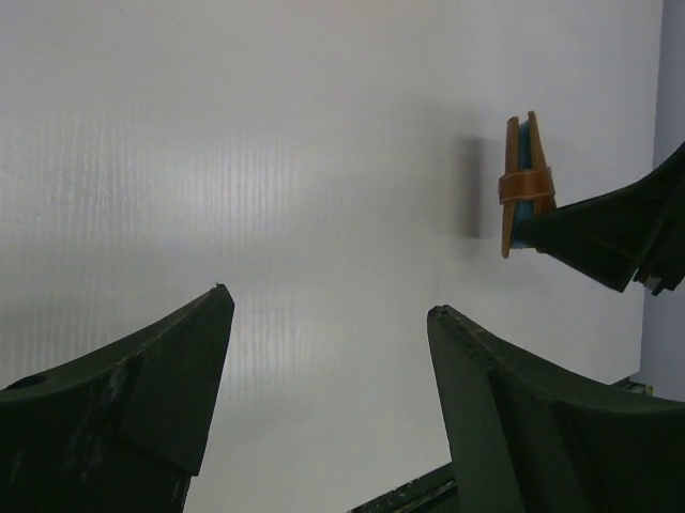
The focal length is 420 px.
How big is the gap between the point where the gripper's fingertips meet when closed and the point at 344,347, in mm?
147

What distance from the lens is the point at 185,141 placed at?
0.216 metres

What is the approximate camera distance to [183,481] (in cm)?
11.0

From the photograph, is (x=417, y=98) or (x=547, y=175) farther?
(x=417, y=98)

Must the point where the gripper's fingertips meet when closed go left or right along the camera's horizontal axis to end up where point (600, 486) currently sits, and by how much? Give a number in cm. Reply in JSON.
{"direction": "right", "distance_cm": 4.0}

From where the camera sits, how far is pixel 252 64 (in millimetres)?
236

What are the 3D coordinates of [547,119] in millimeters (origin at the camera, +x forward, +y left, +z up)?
(453, -220, 155)

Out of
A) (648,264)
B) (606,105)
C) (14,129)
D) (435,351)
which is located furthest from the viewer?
(606,105)

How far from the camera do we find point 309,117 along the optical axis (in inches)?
10.34

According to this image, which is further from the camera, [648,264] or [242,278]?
[648,264]

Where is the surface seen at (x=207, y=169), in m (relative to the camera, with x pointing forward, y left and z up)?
(0.224, 0.074, 0.049)

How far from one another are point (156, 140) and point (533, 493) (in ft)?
0.691

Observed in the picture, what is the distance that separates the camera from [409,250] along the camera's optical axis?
32.6 centimetres

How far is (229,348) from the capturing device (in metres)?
0.237

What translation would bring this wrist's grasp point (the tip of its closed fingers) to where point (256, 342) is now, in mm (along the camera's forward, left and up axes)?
(98, 46, -29)

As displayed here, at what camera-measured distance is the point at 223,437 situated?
0.238 meters

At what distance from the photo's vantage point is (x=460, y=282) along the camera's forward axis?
0.369 meters

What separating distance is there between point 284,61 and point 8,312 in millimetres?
191

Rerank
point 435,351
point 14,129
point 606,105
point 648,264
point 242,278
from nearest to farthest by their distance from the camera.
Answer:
point 435,351
point 14,129
point 242,278
point 648,264
point 606,105

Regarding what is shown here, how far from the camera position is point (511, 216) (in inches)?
12.11

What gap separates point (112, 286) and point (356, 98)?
19.2 cm

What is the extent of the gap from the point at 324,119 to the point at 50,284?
0.584 feet

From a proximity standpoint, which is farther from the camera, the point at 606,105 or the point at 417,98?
the point at 606,105

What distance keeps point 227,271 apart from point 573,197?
442mm

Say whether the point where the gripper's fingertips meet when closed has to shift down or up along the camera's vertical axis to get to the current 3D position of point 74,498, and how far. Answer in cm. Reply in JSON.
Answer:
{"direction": "down", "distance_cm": 2.0}

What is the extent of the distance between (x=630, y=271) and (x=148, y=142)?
0.288m

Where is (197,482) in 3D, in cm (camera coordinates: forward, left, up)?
(23.0, 8.2, -12.2)
